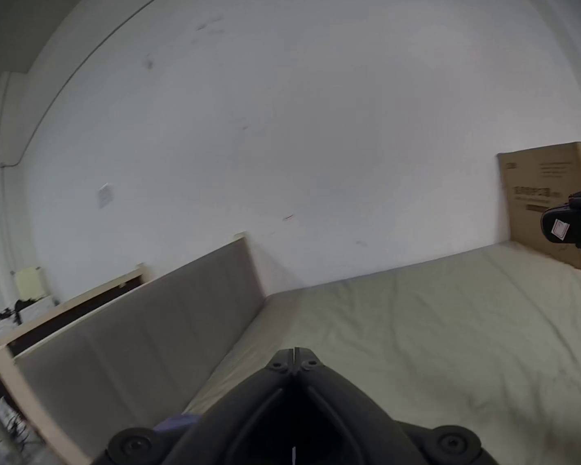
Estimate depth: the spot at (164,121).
49.7 inches

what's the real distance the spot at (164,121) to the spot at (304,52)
37.1 inches

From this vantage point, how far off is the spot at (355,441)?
1.8 inches

